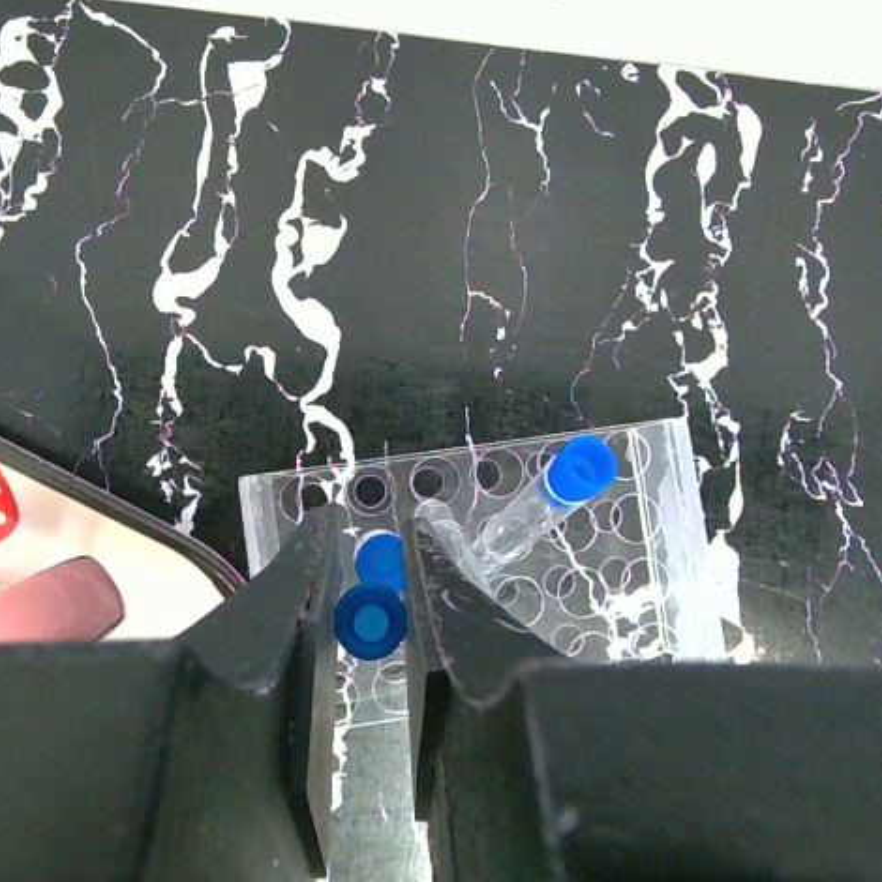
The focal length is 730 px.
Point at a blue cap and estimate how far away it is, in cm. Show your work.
Position in the image: (370, 614)
Edges: (370, 584), (370, 659)
Apparent span = 659 − 584 = 75 px
Physical span ≈ 1.1 cm
Depth = focal length × physical span ÷ apparent span = 730 × 1.1 ÷ 75 = 10.7 cm
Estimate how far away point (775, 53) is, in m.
0.261
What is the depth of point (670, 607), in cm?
24.4
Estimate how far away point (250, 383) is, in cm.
24.6
